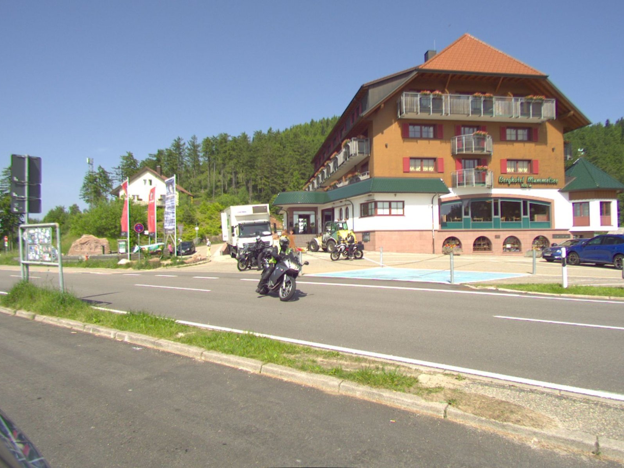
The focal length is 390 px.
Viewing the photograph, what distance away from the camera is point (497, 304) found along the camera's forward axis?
332 inches

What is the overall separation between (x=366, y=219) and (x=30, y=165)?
1042 inches

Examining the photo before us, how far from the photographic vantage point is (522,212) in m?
40.4

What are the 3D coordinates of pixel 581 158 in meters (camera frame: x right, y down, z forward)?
(25.88, -7.04, 37.28)

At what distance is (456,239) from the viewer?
3435 centimetres

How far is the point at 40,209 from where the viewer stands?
9161 millimetres

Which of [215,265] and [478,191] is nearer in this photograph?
[215,265]

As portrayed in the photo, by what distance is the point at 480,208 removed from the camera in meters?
40.7

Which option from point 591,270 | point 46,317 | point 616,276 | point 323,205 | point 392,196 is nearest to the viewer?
point 46,317

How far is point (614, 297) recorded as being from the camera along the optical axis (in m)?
9.28

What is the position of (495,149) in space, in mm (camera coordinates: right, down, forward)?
(16515, -7381, 34907)

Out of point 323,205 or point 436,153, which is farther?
point 323,205

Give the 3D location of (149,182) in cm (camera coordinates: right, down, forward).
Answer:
(-2926, -899, 7001)

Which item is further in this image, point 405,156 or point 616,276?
point 405,156

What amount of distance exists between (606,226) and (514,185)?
8.81 metres

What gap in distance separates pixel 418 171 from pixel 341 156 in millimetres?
7696

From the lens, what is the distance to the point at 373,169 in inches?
1310

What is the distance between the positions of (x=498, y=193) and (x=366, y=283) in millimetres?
26547

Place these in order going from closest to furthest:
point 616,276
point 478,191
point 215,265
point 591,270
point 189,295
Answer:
1. point 189,295
2. point 616,276
3. point 591,270
4. point 215,265
5. point 478,191

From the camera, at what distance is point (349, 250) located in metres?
24.1

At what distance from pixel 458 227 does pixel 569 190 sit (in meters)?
10.9

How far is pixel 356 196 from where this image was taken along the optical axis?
32.6 m

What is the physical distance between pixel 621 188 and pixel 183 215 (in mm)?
54441
